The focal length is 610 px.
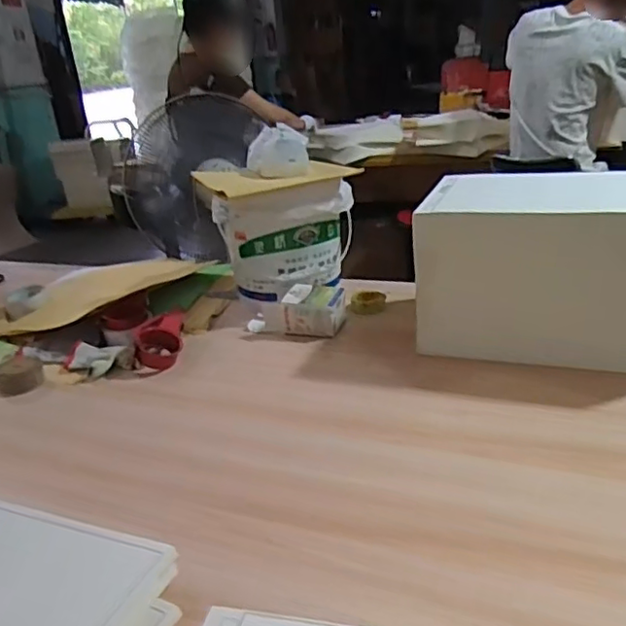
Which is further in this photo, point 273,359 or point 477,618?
point 273,359

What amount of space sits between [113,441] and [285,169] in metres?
0.57

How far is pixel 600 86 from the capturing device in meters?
2.08

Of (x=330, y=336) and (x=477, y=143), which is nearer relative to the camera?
(x=330, y=336)

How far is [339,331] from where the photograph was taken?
3.496 feet

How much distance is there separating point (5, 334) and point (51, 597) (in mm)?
705

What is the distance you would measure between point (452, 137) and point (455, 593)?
191.9 centimetres

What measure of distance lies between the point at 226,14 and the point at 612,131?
153.4 centimetres

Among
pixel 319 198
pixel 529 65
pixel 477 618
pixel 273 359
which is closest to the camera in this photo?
pixel 477 618

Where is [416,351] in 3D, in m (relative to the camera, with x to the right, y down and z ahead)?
(0.162, 0.060, 0.957)

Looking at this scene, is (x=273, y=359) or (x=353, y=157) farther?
(x=353, y=157)

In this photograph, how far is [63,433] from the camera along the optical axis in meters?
0.86

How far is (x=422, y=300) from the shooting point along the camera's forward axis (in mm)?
922

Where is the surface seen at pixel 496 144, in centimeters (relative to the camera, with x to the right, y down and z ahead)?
(72.0, -66.3, 239.7)

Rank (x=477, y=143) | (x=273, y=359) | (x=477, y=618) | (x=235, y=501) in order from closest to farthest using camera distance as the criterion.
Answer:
(x=477, y=618) → (x=235, y=501) → (x=273, y=359) → (x=477, y=143)

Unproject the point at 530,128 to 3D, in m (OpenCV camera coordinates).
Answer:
(0.730, -0.619, 2.049)

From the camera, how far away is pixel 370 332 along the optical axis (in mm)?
1059

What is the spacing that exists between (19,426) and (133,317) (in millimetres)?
269

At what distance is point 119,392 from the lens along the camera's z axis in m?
0.94

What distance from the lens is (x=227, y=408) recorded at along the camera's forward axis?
2.891ft

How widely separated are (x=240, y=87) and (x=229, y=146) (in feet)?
0.70

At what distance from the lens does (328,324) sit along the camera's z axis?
3.355 feet

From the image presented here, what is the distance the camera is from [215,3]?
2.25m
